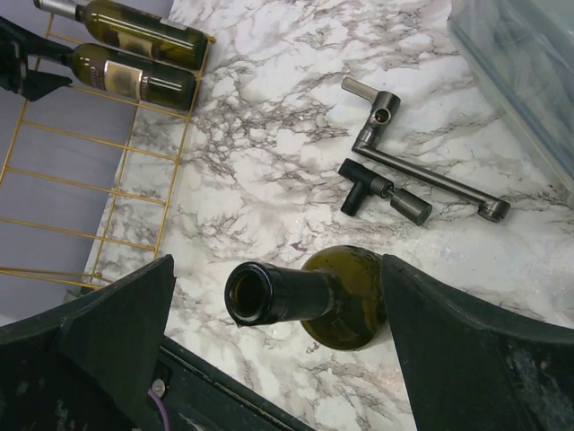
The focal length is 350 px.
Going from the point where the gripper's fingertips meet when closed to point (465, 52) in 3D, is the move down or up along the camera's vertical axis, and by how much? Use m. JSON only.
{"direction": "up", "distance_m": 0.168}

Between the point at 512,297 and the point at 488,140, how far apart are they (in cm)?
17.2

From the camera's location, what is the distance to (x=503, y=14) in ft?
0.768

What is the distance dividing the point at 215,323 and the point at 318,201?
248 millimetres

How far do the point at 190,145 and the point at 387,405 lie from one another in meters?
0.536

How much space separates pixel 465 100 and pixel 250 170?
321 mm

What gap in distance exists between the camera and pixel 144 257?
2.199ft

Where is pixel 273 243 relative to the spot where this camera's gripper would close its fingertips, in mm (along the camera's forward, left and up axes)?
(368, 17, -18)

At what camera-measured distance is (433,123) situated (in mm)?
428

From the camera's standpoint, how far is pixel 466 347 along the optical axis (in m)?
0.076

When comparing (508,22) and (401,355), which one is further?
(508,22)

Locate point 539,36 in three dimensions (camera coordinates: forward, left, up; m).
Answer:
(0.212, -0.152, 0.111)

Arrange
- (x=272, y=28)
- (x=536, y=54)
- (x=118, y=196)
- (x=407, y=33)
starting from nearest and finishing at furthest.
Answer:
1. (x=536, y=54)
2. (x=407, y=33)
3. (x=272, y=28)
4. (x=118, y=196)

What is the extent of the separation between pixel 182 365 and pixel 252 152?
1.194ft

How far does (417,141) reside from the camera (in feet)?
1.425

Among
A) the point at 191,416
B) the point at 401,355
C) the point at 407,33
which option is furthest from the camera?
the point at 191,416

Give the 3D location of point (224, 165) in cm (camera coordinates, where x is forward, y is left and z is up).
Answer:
(60.7, 11.2, 9.0)

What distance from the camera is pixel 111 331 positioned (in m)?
0.097

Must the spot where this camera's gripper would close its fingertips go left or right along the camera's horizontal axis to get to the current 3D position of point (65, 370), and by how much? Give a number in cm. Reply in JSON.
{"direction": "left", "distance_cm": 4.4}

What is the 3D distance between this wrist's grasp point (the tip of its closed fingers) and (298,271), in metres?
0.041

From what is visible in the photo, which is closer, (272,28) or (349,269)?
(349,269)

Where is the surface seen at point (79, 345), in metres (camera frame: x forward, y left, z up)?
(0.083, 0.050, -0.030)

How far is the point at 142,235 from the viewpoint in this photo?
689 mm

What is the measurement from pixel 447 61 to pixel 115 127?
27.76 inches

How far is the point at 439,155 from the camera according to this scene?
416 millimetres

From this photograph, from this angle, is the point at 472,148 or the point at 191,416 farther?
the point at 191,416

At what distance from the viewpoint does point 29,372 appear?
0.067 m
